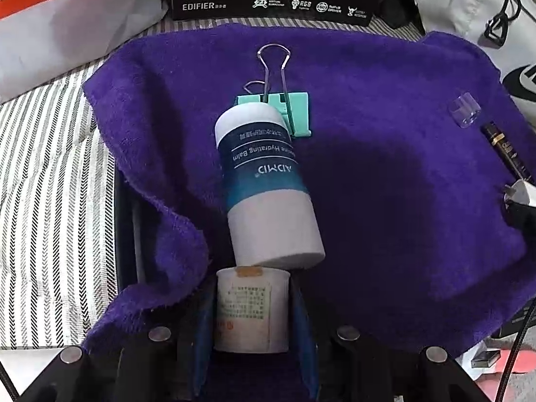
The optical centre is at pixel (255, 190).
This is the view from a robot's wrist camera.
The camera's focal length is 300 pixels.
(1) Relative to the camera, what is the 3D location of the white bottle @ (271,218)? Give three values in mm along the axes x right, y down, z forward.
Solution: (7, 6, 107)
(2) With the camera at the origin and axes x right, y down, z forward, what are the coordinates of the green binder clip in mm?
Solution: (21, -56, 159)
